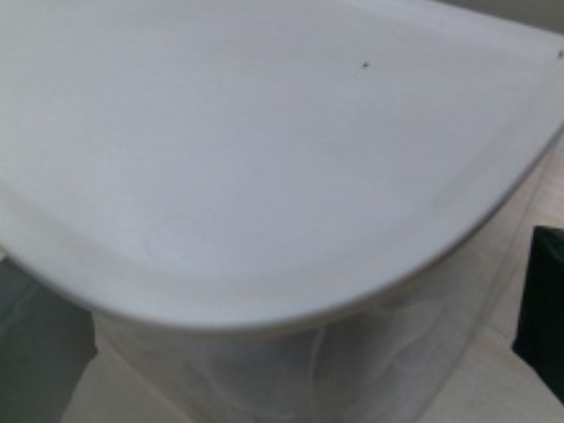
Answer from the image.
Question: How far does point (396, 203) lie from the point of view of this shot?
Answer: approximately 8.9 centimeters

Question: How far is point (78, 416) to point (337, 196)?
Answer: approximately 14.2 centimeters

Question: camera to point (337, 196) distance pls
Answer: approximately 9.2 centimeters

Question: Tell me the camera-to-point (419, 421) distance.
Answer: approximately 17.7 centimeters

